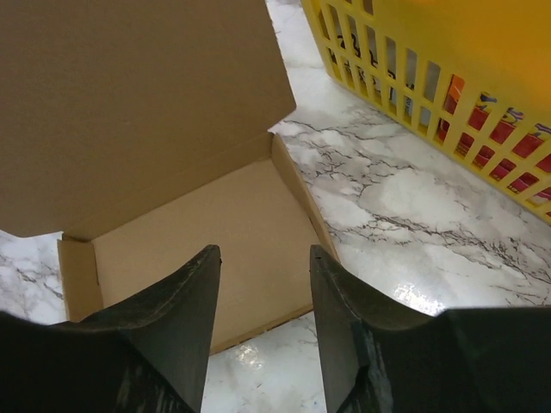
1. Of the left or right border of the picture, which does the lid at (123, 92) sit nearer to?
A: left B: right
A
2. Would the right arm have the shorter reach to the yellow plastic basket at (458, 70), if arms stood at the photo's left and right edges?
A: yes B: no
A
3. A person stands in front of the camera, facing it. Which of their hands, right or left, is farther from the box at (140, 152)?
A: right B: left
B
